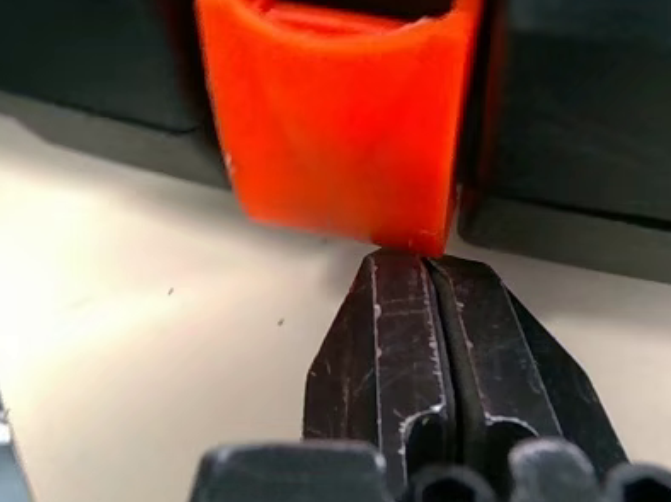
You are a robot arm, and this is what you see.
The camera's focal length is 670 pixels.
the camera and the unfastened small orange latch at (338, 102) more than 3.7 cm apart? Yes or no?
Yes.
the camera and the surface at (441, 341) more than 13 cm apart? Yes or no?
No.
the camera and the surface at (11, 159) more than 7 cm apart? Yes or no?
Yes.
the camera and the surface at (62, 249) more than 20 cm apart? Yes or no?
No.
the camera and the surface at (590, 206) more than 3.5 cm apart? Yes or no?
Yes.
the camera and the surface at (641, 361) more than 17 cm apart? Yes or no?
No.
